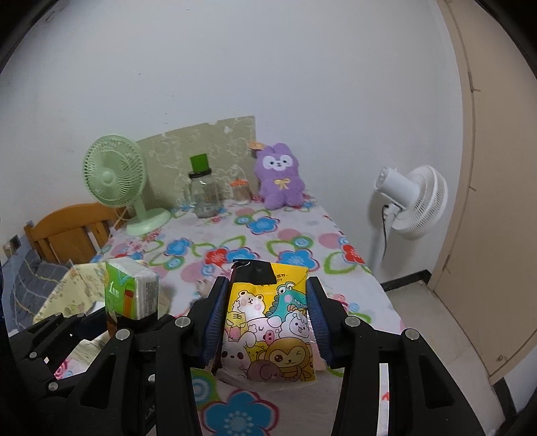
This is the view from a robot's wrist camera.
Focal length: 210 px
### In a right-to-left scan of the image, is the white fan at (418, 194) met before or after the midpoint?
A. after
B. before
B

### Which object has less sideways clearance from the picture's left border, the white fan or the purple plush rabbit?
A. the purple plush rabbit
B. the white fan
A

